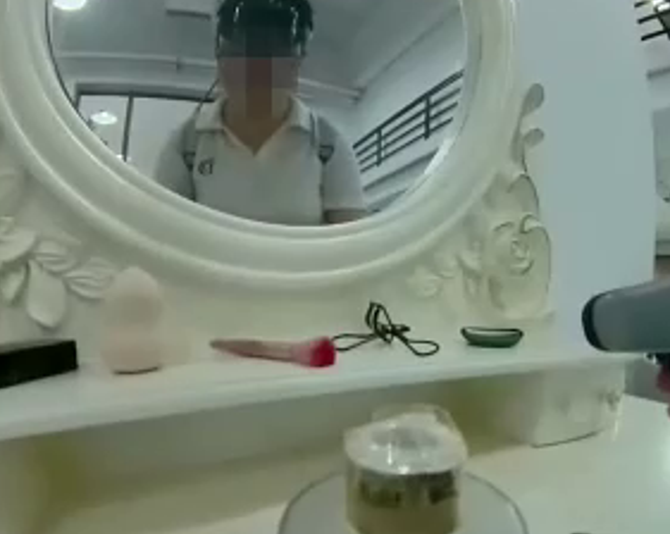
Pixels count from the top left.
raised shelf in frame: true
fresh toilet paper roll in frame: false
